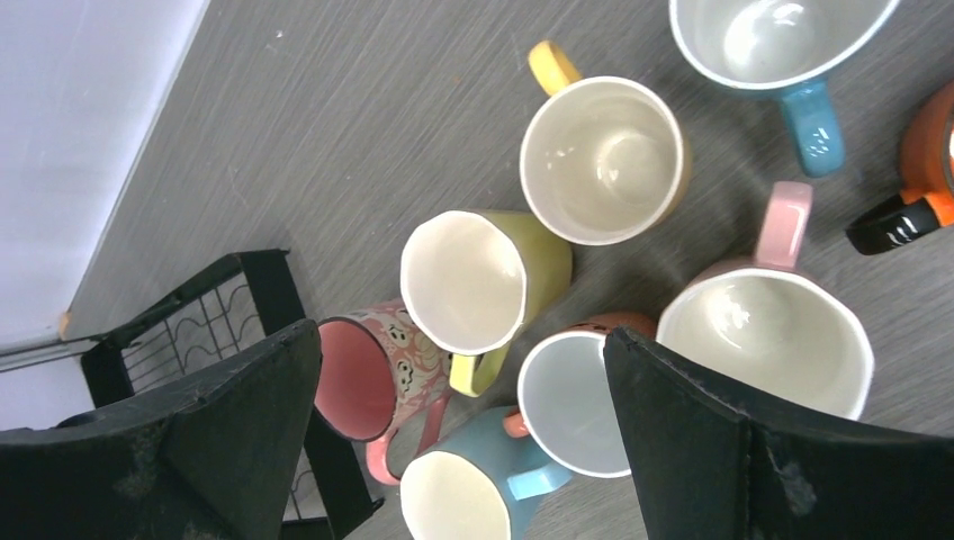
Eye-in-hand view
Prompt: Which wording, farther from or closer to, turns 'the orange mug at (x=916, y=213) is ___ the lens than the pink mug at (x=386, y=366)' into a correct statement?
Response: Closer to

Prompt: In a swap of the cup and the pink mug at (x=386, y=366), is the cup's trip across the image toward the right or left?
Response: Left

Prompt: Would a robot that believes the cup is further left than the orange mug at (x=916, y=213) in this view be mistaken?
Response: No

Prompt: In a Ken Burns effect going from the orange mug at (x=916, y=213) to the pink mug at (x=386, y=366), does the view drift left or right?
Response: Left

